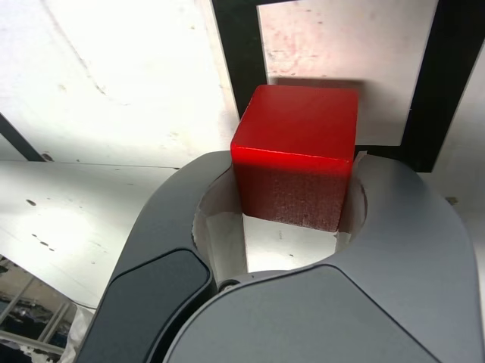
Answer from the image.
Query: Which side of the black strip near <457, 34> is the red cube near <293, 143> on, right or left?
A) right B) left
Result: B) left
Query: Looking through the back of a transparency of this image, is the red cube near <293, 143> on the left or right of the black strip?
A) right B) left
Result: A) right
